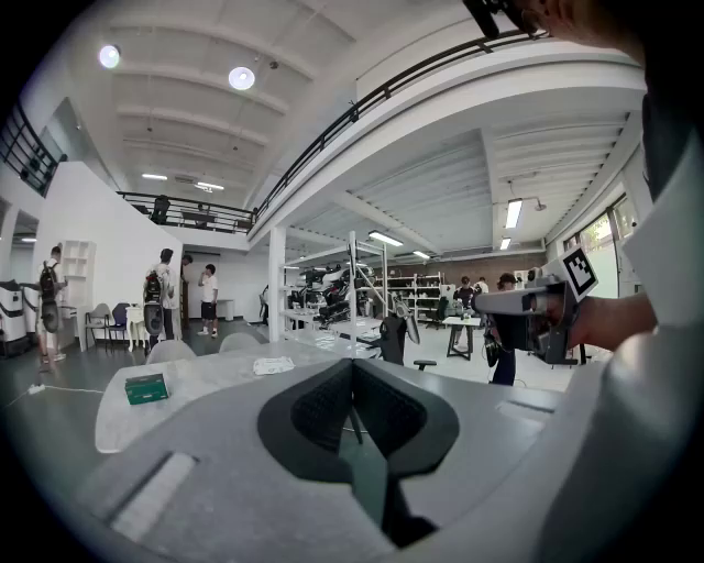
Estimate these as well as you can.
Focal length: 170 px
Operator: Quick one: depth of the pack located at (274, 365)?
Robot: That's 73.9 cm.
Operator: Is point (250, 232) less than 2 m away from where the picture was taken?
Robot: no
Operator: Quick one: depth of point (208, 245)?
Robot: Approximately 397.0 cm.
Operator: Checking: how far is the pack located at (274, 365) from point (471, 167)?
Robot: About 290.8 cm, straight-line.
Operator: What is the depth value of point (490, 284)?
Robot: The camera is 480.0 cm from point (490, 284).
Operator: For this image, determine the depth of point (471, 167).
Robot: It's 167.6 cm away.
